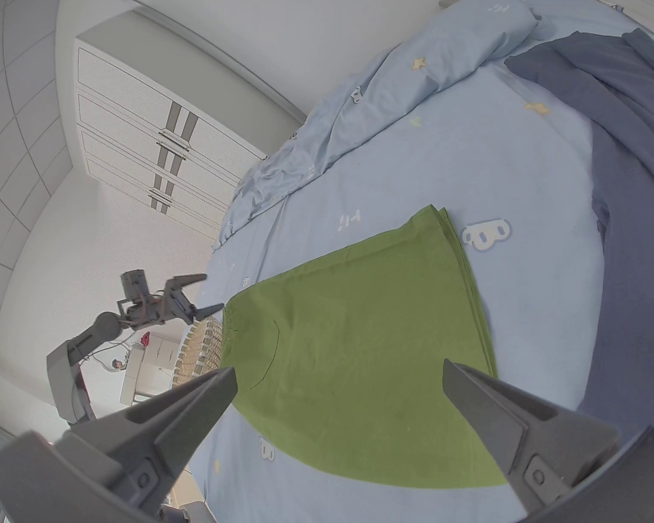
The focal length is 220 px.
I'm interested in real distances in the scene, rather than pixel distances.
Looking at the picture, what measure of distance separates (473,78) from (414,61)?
0.446 feet

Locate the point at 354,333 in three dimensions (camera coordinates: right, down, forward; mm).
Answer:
(32, 83, 250)

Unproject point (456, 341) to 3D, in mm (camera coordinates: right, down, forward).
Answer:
(113, 70, 171)

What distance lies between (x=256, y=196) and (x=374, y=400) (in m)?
0.820

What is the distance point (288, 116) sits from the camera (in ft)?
4.727

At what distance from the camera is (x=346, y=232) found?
0.375m

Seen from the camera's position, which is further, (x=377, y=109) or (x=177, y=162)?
(x=177, y=162)

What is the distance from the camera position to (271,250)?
1.931ft

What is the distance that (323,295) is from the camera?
0.316m

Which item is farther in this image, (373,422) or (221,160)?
(221,160)

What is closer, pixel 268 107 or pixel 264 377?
pixel 264 377

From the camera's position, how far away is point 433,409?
0.158 meters

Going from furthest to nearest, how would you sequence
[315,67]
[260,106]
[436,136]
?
1. [260,106]
2. [315,67]
3. [436,136]

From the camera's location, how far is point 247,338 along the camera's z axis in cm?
39.5

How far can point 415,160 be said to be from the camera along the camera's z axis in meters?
0.319

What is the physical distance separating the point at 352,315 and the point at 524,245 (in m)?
0.199

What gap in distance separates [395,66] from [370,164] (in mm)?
264

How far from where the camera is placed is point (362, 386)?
21.2cm

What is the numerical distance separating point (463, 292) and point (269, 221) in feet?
2.068

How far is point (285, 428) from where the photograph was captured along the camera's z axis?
217 mm

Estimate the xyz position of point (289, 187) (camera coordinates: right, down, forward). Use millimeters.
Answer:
(-116, -230, 668)

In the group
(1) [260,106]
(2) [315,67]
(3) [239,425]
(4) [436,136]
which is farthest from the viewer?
(1) [260,106]

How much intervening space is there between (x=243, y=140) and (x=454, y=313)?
1379mm
